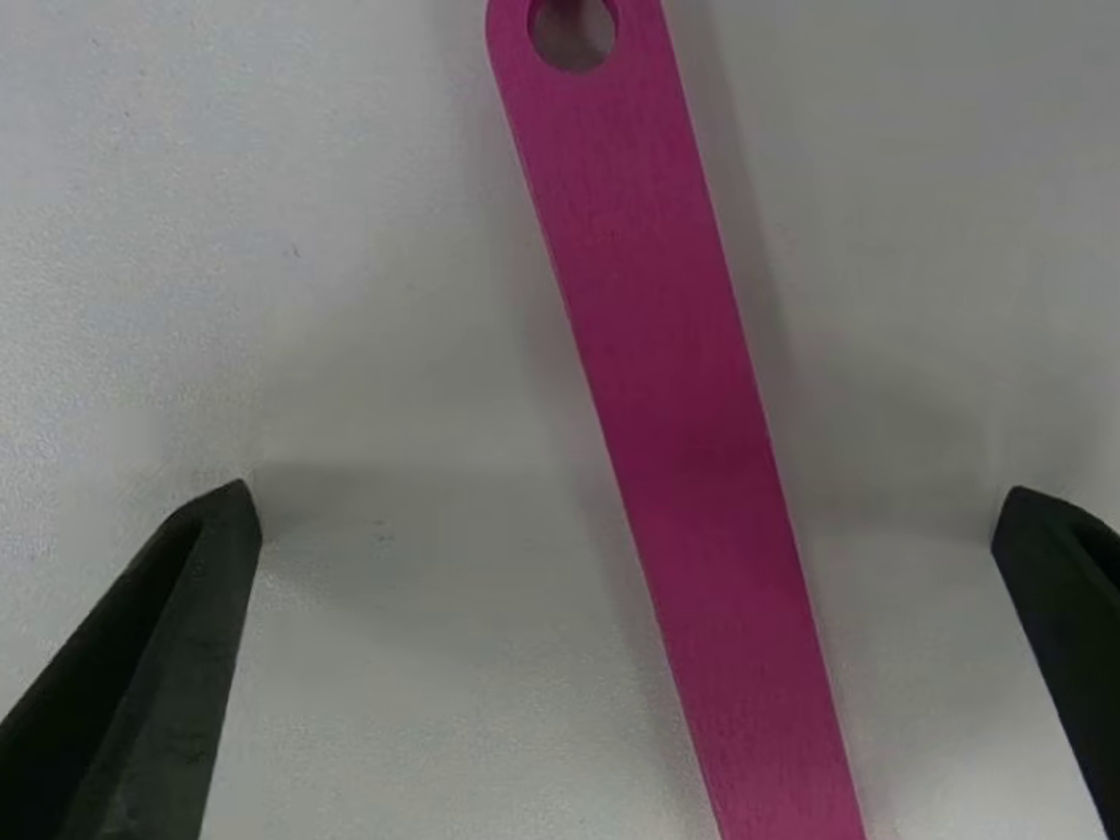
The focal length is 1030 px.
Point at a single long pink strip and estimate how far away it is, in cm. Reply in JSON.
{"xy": [689, 509], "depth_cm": 11.9}
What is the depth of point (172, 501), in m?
0.124
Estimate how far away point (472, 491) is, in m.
0.125
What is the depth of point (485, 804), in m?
0.139
